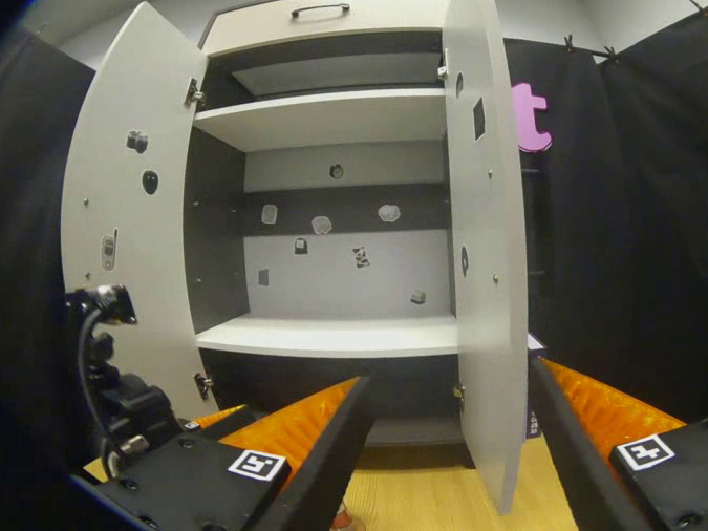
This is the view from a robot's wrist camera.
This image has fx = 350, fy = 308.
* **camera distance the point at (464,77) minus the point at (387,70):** -32.5 cm
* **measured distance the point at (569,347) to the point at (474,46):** 118.4 cm
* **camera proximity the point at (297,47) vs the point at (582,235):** the point at (297,47)
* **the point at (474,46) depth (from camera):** 28.6 cm
